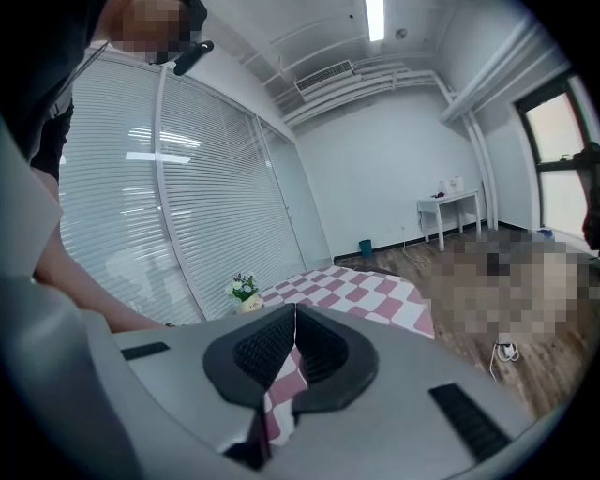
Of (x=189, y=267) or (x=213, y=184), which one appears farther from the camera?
(x=213, y=184)

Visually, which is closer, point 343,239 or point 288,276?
point 288,276

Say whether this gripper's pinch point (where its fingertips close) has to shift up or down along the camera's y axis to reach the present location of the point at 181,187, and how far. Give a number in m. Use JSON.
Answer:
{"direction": "up", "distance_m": 0.290}

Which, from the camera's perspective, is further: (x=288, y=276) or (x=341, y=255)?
(x=341, y=255)

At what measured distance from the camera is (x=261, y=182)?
1.157 metres

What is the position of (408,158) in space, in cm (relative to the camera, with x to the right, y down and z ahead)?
(182.6, -131.4, 186.9)

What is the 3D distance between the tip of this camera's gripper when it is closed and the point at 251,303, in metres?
0.561

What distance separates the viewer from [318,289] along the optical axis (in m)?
0.619

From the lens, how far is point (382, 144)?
196.2cm

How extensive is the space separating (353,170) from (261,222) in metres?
1.984

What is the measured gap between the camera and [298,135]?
7.757 feet

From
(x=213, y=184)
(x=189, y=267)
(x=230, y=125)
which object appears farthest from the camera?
(x=230, y=125)

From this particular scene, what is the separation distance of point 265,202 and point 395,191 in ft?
7.090

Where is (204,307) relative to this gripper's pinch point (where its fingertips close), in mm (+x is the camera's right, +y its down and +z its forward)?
(-410, 260, 406)

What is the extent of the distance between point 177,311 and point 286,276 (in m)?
0.825

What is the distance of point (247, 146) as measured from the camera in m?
1.086

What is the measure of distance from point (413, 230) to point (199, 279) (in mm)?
2927

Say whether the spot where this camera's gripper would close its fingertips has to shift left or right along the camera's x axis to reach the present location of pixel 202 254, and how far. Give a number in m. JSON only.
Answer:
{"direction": "left", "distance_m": 0.462}

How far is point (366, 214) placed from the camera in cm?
232.1

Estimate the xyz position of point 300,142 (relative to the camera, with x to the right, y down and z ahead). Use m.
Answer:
(0.007, -1.766, 2.385)

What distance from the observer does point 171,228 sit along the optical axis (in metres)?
0.465

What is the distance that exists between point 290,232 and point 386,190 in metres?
1.878

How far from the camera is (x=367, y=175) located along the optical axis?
2170 mm

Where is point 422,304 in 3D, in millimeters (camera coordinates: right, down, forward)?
(340, 188, 299)

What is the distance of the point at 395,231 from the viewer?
7.294 ft

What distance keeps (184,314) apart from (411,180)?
307.0 cm

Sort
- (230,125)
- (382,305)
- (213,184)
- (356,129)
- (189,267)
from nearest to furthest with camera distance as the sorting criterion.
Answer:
(382,305) → (189,267) → (213,184) → (230,125) → (356,129)
